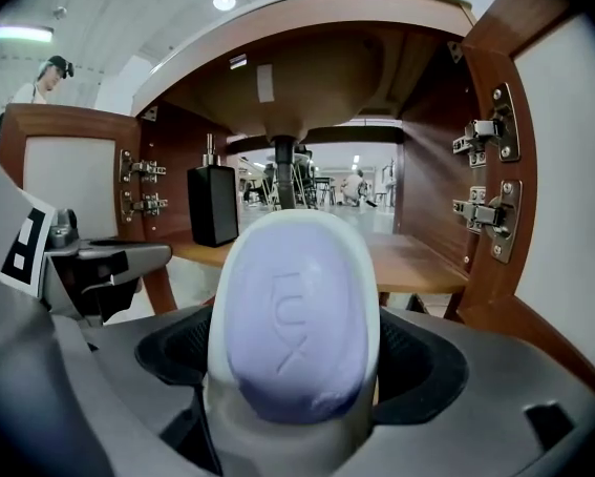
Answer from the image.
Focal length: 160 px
In terms of distance to the camera, between pixel [239, 88] and pixel [287, 130] the larger belongs to pixel [287, 130].
From the viewpoint of this photo, pixel [304, 184] is 2101 millimeters away.
Going straight from pixel [168, 132] to pixel [280, 145] covers 289 millimeters.
Taking depth into account, pixel [155, 182] and pixel [304, 184] are 1973 millimeters apart.
The scene depth at pixel [280, 145] is 283 millimeters.
From where the picture was taken, pixel [277, 136] is about 274 millimeters away.
From the viewpoint of this photo, pixel [168, 132] is 272 millimeters away.
